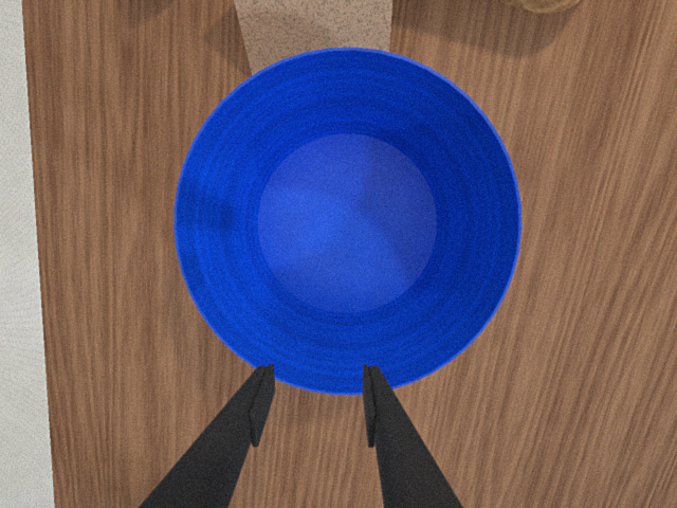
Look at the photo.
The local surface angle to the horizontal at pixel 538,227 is 0 degrees.
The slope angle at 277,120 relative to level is 73 degrees.
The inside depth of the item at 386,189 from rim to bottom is 73 mm.
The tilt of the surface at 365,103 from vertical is 17 degrees.
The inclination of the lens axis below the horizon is 79 degrees.
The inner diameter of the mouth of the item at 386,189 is 185 mm.
